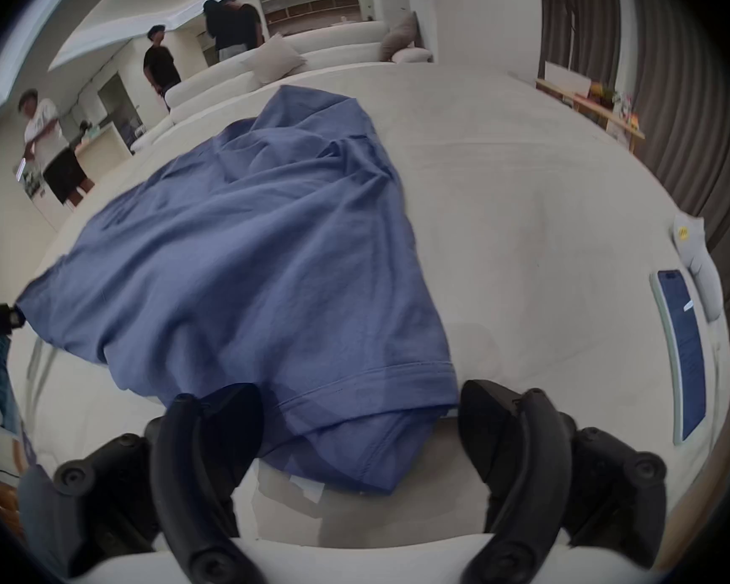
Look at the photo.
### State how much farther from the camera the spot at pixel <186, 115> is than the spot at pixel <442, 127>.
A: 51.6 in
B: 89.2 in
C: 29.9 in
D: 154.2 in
A

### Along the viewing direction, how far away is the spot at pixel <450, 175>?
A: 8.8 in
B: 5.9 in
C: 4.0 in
B

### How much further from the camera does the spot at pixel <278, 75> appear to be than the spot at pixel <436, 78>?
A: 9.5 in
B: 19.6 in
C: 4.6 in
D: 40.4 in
D

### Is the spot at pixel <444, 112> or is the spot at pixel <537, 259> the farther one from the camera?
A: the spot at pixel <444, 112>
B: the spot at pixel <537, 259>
A

